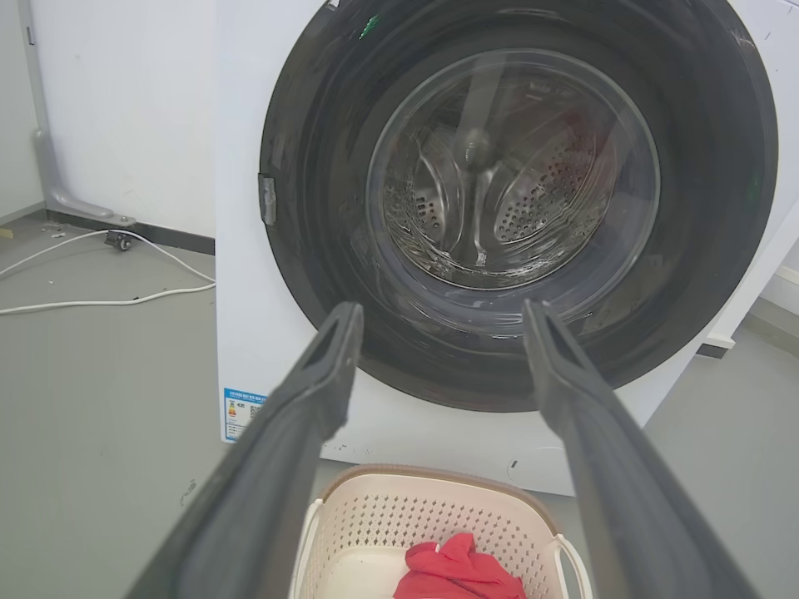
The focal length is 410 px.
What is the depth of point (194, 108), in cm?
92.3
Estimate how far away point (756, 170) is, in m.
0.37
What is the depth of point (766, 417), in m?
1.09
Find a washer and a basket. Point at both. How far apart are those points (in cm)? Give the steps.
Washer: pixel (496, 152), depth ≈ 45.7 cm
Basket: pixel (389, 508), depth ≈ 54.3 cm
Offset in the image plane ≈ 47.0 cm
Depth offset = 54.3 − 45.7 = 8.6 cm
Straight-line distance = √(offset in the image plane² + depth offset²) = √(47.0² + 8.6²) = 47.8 cm
